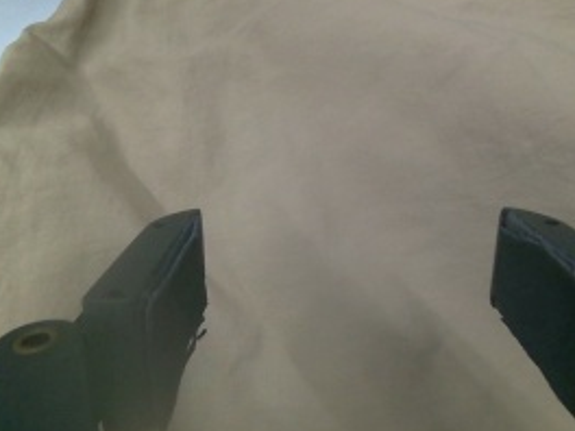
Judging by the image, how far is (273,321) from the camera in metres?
0.13

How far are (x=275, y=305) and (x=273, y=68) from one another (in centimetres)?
9.8

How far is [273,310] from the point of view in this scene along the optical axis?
0.445ft

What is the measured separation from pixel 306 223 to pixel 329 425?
5.9cm

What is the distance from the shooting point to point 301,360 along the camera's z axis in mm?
128

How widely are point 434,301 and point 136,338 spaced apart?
0.09 metres

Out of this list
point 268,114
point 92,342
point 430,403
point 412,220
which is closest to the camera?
point 92,342

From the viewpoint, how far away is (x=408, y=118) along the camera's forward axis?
168 millimetres

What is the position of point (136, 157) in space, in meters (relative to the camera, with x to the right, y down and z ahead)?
(-0.053, -0.020, 0.167)

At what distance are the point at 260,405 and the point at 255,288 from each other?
0.03 m

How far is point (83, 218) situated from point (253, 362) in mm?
74

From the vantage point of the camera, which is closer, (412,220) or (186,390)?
(186,390)

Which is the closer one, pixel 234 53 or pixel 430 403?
pixel 430 403

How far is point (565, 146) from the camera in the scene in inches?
6.20

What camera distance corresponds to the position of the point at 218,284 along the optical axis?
5.55 inches

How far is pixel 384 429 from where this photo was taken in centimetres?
11.7

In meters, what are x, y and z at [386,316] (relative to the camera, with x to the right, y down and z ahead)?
(0.028, 0.029, 0.132)

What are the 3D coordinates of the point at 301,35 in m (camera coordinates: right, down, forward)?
(0.006, -0.074, 0.195)

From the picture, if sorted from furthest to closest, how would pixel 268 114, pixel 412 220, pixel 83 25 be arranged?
pixel 83 25 → pixel 268 114 → pixel 412 220

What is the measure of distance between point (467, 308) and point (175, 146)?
0.361 ft

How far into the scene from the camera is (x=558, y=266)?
0.08 m

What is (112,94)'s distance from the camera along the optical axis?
18.5 centimetres

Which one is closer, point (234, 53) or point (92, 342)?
point (92, 342)
